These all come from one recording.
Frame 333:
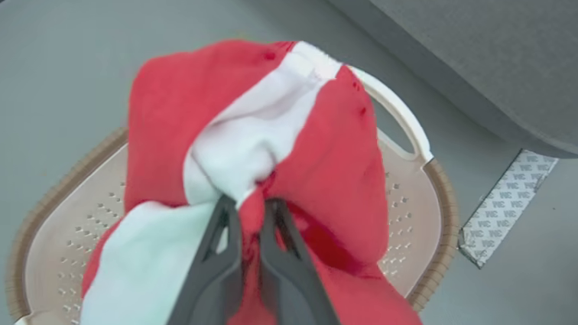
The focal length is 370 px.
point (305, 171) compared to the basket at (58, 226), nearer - point (305, 171)
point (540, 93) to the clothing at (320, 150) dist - 0.303 m
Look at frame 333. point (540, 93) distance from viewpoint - 0.329 m
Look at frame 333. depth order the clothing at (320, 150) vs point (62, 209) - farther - point (62, 209)
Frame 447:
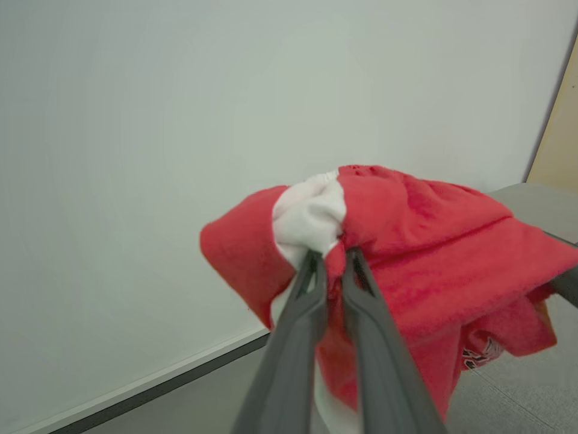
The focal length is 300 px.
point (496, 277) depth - 0.110 m
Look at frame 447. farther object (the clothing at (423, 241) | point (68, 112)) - point (68, 112)
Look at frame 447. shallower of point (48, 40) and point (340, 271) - point (340, 271)
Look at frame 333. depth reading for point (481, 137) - 0.478 m
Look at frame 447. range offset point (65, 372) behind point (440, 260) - 0.428 m
